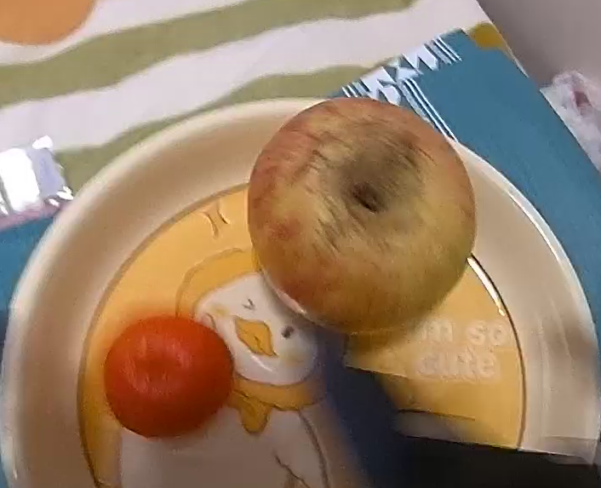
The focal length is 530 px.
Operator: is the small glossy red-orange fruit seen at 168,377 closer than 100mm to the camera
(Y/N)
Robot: N
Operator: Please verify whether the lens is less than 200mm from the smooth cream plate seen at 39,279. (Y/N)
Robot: Y
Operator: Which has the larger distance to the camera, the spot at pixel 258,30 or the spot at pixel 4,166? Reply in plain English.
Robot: It's the spot at pixel 258,30.
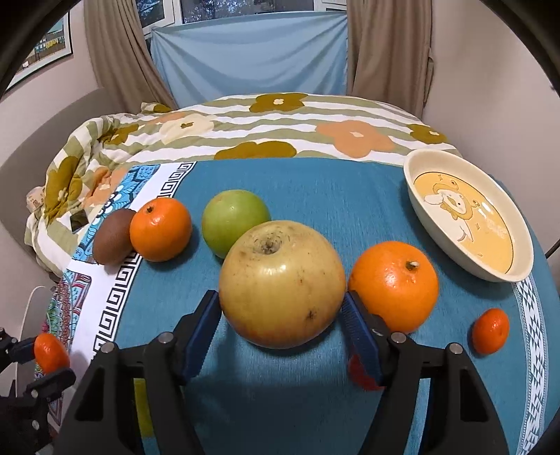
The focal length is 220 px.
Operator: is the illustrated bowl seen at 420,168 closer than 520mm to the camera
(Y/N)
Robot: Y
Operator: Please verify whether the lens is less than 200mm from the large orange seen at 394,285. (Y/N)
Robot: Y
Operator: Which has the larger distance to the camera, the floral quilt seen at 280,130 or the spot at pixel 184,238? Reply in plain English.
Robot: It's the floral quilt seen at 280,130.
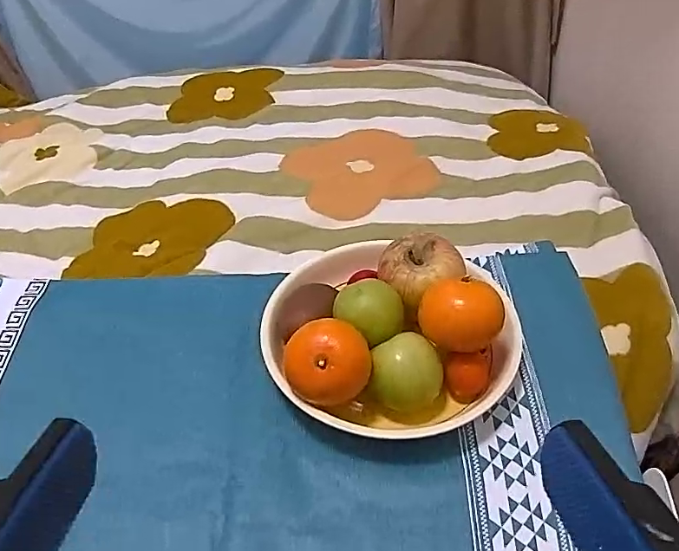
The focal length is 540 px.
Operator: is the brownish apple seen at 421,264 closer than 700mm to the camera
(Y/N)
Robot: Y
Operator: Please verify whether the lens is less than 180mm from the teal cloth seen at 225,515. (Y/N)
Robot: N
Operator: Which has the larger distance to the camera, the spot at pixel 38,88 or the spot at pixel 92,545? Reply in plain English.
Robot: It's the spot at pixel 38,88.
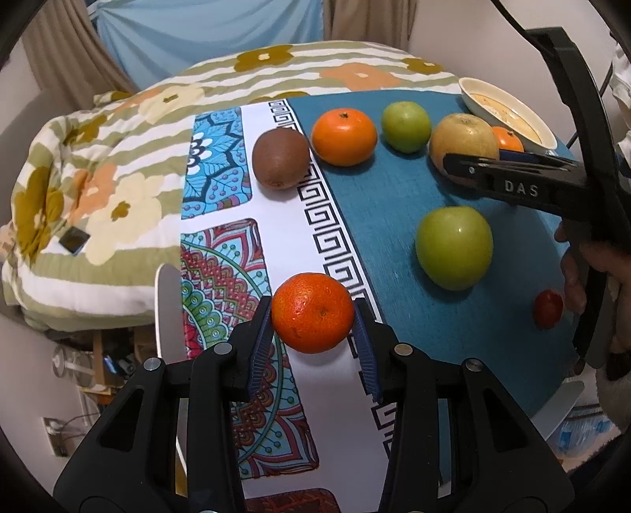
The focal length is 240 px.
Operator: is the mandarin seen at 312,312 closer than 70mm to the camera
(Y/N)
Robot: N
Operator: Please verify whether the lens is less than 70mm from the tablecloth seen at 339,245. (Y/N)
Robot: N
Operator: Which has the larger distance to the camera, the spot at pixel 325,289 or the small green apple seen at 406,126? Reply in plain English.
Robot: It's the small green apple seen at 406,126.
